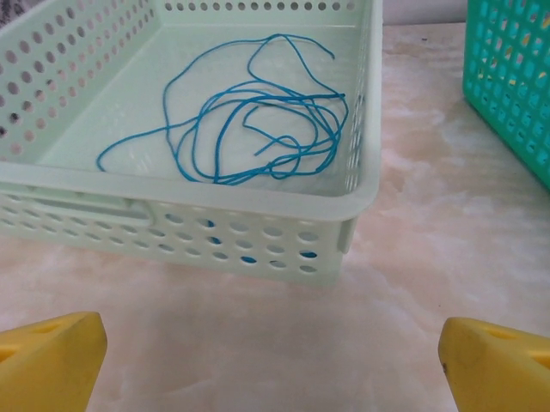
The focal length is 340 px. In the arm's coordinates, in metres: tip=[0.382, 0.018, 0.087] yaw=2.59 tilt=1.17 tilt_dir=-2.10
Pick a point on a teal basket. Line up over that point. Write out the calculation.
Teal basket: at (507, 56)
Going straight down, the gripper lands at: (279, 395)
Error right in the picture ≈ 0.143 m
Error up in the picture ≈ 0.169 m
Picture right, in the arm's axes = (cos(yaw), sin(yaw)) = (cos(2.59), sin(2.59)) = (-0.852, 0.524)
Picture up, in the arm's axes = (-sin(yaw), cos(yaw)) = (-0.524, -0.852)
Move = error right × picture right + error up × picture up = 0.143 × (-0.852, 0.524) + 0.169 × (-0.524, -0.852) = (-0.210, -0.069) m
Goal = tip + move = (0.382, 0.018) + (-0.210, -0.069) = (0.172, -0.051) m
Length of the move = √((-0.210)² + (-0.069)²) = 0.221 m
Lined up before the move (within 0.02 m)? 0.221 ≥ 0.02, so no
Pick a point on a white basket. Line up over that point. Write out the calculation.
White basket: at (87, 68)
Going straight down, the gripper lands at: (279, 395)
Error right in the picture ≈ -0.169 m
Error up in the picture ≈ 0.256 m
Picture right, in the arm's axes = (cos(yaw), sin(yaw)) = (cos(2.59), sin(2.59)) = (-0.852, 0.524)
Picture up, in the arm's axes = (-sin(yaw), cos(yaw)) = (-0.524, -0.852)
Move = error right × picture right + error up × picture up = -0.169 × (-0.852, 0.524) + 0.256 × (-0.524, -0.852) = (0.010, -0.307) m
Goal = tip + move = (0.382, 0.018) + (0.010, -0.307) = (0.392, -0.289) m
Length of the move = √(0.010² + (-0.307)²) = 0.307 m
Lined up before the move (within 0.02 m)? 0.307 ≥ 0.02, so no
